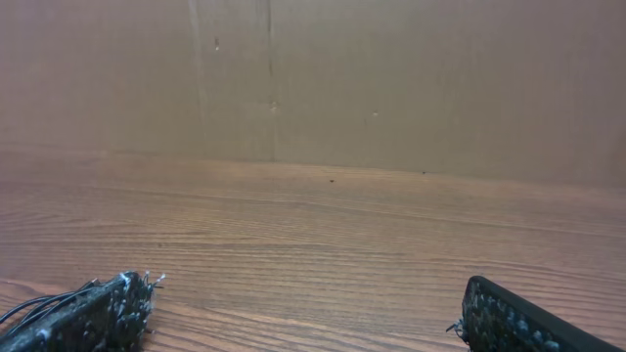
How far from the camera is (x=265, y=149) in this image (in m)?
0.646

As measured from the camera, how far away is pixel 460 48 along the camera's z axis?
1.710 feet

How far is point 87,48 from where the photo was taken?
61.5 cm

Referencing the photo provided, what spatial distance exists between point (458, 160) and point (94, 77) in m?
0.737

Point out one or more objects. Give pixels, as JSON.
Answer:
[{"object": "cables", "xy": [44, 300]}]

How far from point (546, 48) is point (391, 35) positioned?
0.245 meters

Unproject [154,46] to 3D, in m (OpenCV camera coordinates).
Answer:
(-0.294, -0.241, 0.593)

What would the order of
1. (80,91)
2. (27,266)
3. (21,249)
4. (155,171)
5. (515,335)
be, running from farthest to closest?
(80,91) > (155,171) > (21,249) > (27,266) > (515,335)

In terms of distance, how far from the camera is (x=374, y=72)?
0.556m

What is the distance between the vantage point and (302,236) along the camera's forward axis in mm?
426

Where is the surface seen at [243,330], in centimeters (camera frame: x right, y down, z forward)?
(-6.3, 14.5, 29.4)

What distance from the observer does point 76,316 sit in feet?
0.215

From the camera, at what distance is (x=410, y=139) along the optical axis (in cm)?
59.3

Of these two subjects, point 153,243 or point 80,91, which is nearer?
point 153,243

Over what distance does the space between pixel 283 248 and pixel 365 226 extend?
123 millimetres

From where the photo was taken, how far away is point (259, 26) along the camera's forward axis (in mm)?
552

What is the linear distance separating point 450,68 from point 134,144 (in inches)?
25.57

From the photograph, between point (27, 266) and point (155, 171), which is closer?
point (27, 266)
